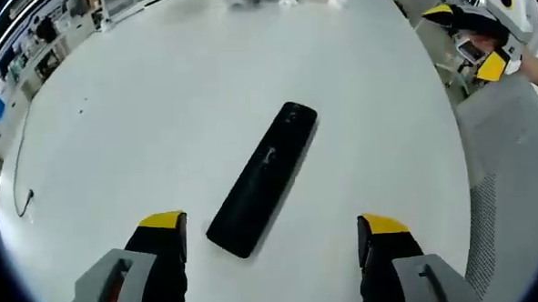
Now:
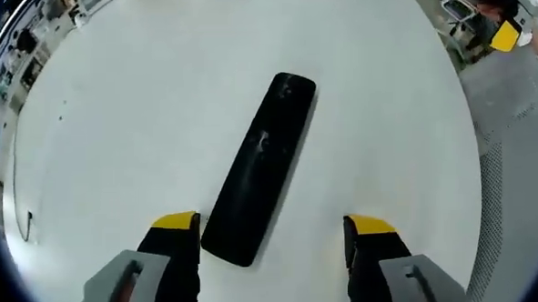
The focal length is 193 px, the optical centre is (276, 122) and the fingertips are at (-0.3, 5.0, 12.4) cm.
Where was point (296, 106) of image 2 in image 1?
[299, 130]
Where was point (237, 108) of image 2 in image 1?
[247, 127]
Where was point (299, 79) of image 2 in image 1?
[303, 108]
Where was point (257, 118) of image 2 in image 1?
[265, 137]
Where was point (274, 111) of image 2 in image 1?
[280, 132]
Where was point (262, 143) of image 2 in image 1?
[269, 156]
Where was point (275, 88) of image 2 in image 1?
[283, 114]
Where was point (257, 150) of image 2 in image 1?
[263, 162]
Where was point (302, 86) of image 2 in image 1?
[305, 114]
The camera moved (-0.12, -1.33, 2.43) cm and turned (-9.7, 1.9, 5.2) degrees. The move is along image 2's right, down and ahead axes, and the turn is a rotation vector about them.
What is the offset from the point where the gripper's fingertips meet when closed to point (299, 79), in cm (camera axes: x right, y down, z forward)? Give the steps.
Same point in image 1: (303, 108)
Lens distortion: small
Corrected for the turn = (303, 108) rotated by (9.7, -1.9, -5.2) degrees = (294, 72)
Disparity in y = 72 - 79 = -7 px, too small to triangulate
Depth ≈ 16.1 cm
Right of the camera = (x - centre x) · depth / focal length = (299 - 276) · 16.1 / 193 = 1.9 cm
Down from the camera = (y - centre y) · depth / focal length = (79 - 122) · 16.1 / 193 = -3.6 cm
From the fingertips = (right, down, depth) - fingertips = (1.9, -3.6, 16.1) - (-0.3, 5.0, 12.4) = (2.2, -8.6, 3.7) cm
Between the fingers? no
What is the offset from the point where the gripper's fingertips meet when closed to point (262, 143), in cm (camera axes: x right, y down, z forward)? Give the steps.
Same point in image 1: (269, 156)
Lens distortion: small
Corrected for the turn = (269, 156) rotated by (9.7, -1.9, -5.2) degrees = (264, 124)
Disparity in y = 124 - 143 = -19 px
Pixels from centre = 124 - 122 = 2 px
Depth = (focal length · move down - pixels from centre · move ahead) / disparity = (193 · (-1.33) - 2 · 2.43) / (-19) = (-256.69 - 4.86) / (-19) = -261.55 / (-19) = 13.8 cm
Right of the camera = (x - centre x) · depth / focal length = (262 - 276) · 13.8 / 193 = -1.0 cm
Down from the camera = (y - centre y) · depth / focal length = (143 - 122) · 13.8 / 193 = 1.5 cm
From the fingertips = (right, down, depth) - fingertips = (-1.0, 1.5, 13.8) - (-0.3, 5.0, 12.4) = (-0.7, -3.5, 1.4) cm
Between the fingers? no
